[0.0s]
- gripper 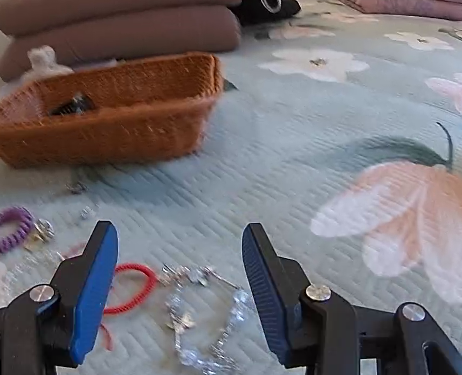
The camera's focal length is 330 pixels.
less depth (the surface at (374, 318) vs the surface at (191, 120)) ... surface at (374, 318)
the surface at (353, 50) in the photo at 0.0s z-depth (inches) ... 24.0
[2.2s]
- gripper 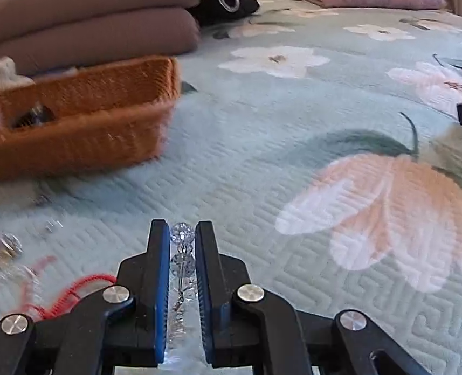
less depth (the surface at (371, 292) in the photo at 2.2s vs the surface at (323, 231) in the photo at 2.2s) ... surface at (371, 292) in the photo at 2.2s
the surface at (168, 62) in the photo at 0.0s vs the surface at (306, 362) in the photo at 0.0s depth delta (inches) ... 13.4
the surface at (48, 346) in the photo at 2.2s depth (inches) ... 2.5
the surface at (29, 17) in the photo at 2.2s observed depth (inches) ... 21.7
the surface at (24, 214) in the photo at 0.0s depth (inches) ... 9.7
